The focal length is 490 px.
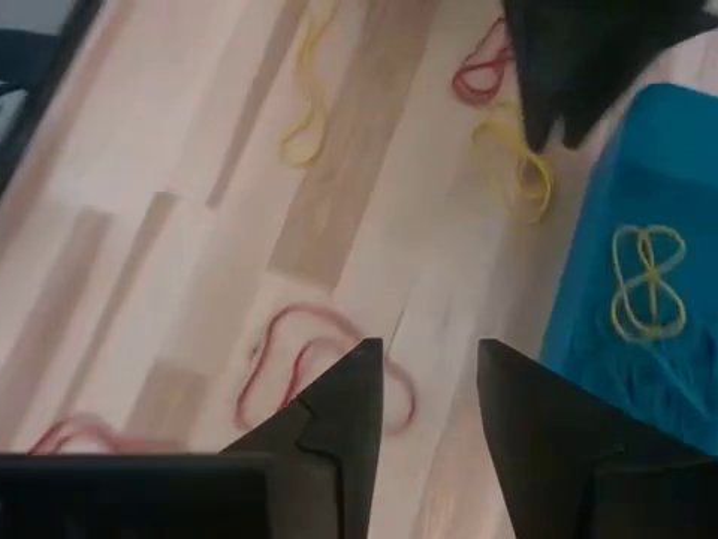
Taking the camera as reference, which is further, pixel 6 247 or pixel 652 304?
pixel 6 247

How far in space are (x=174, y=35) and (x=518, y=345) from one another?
0.32 meters

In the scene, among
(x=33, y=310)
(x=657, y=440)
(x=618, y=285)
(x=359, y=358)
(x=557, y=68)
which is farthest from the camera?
(x=33, y=310)

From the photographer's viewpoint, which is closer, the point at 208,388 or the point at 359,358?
the point at 359,358

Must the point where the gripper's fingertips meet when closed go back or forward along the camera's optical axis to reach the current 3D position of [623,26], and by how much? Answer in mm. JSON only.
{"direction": "forward", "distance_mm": 93}

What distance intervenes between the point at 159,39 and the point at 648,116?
0.32m

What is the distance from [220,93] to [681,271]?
12.55 inches

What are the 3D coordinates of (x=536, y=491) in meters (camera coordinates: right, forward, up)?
(0.028, 0.074, -0.035)

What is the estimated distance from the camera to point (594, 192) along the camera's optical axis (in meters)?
0.28

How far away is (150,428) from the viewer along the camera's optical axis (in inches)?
11.52

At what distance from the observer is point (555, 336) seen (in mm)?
266

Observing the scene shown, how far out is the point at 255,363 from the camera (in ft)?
0.97

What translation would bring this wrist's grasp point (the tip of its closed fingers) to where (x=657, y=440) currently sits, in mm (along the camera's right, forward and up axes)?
(22, -48, -3)

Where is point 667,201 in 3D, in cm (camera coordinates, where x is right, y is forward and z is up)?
(19.4, 29.4, 4.3)

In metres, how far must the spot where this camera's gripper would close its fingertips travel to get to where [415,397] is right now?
0.18

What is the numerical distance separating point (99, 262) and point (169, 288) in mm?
50

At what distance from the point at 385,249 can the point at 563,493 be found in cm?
24.3

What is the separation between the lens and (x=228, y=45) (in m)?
0.35

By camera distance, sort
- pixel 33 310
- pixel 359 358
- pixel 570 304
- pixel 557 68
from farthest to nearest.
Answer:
pixel 33 310
pixel 570 304
pixel 557 68
pixel 359 358

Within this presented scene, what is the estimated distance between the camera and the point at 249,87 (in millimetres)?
337

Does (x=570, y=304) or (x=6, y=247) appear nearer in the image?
(x=570, y=304)

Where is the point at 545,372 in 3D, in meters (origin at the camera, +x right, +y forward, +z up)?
(0.034, 0.086, -0.019)

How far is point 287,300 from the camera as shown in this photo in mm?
303

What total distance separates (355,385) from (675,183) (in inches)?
11.97

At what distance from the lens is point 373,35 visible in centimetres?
33.8

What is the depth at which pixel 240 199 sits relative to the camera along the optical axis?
320 millimetres

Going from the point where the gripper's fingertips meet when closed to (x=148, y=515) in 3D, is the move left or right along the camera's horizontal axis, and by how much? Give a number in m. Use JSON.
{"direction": "left", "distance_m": 0.033}
